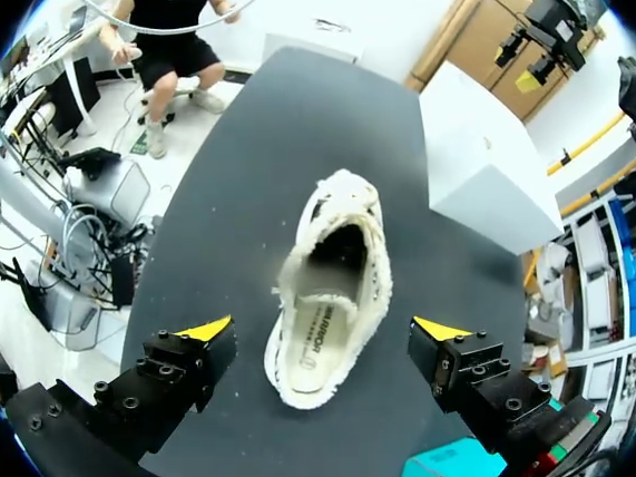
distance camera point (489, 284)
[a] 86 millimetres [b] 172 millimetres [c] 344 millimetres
c
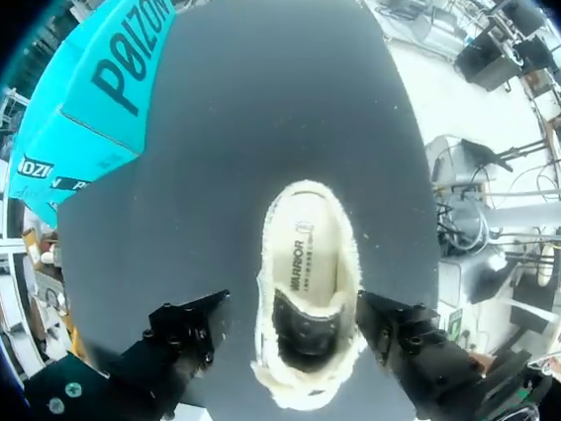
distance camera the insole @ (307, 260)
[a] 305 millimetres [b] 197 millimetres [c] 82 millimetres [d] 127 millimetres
b
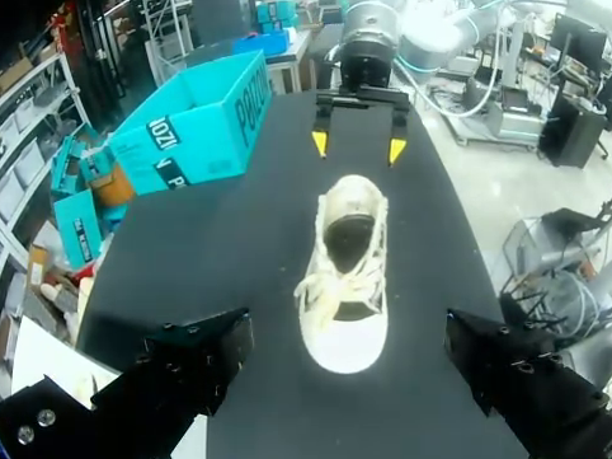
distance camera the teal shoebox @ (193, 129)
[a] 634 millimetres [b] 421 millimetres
b
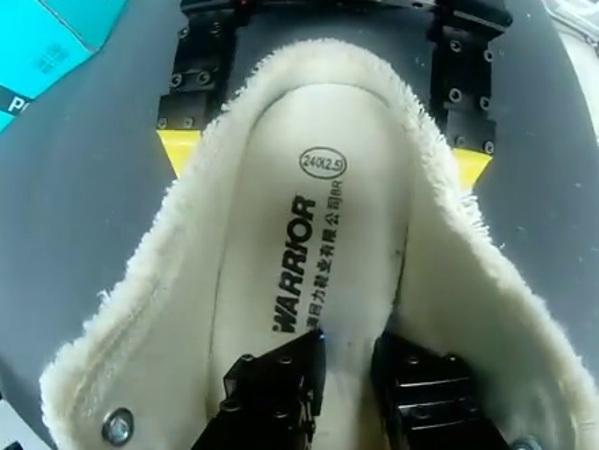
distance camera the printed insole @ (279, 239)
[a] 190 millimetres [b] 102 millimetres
b
